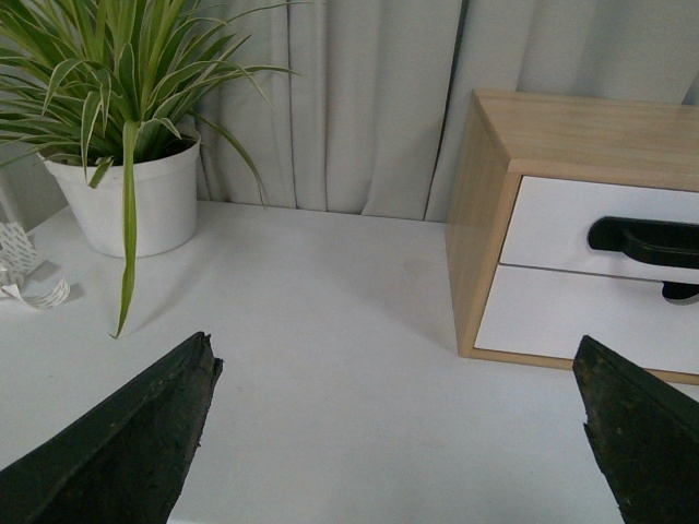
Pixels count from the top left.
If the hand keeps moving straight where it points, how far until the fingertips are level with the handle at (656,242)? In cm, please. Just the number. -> 20.7
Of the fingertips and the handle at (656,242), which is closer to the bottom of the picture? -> the fingertips
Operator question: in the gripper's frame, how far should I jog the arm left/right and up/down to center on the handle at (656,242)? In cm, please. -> 21.8 right, then 7.7 down
